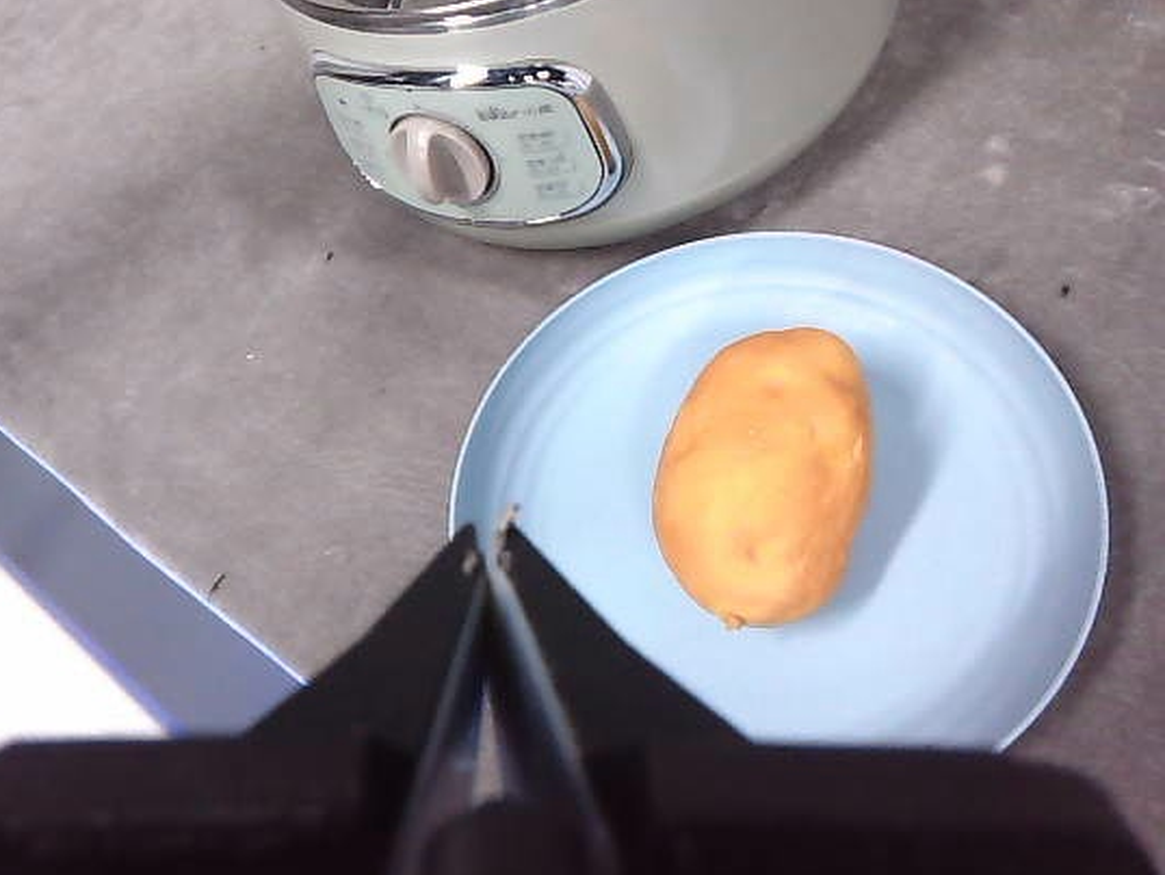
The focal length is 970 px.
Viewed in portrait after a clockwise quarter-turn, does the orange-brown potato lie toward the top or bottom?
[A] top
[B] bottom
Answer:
B
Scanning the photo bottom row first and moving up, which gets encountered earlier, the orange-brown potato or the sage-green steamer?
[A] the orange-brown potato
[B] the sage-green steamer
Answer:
A
